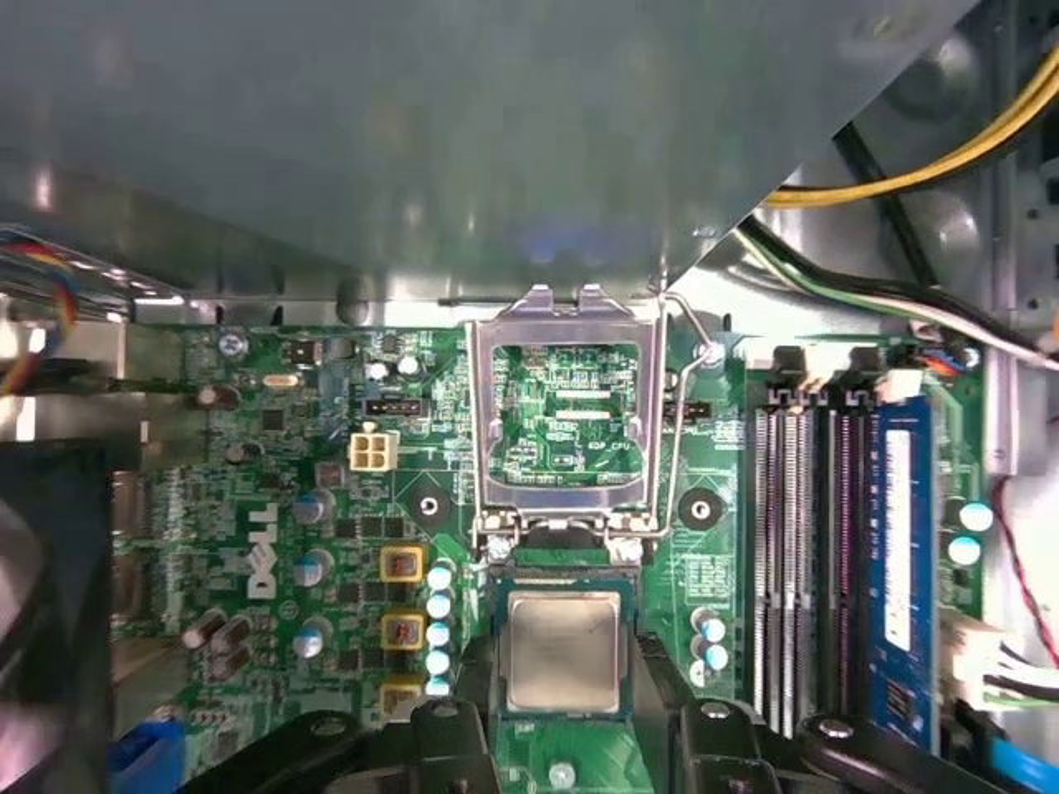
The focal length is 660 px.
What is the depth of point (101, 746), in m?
0.129
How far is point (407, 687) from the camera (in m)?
0.172
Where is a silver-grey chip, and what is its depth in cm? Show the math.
Location: (565, 665)
Opposite edges: (563, 591), (563, 712)
Size in the image = 712 - 591 = 121 px
True size ~ 3.2 cm
Distance = focal length * true size / size in the image = 660 * 3.2 / 121 = 17.5 cm
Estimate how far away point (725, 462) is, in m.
0.182
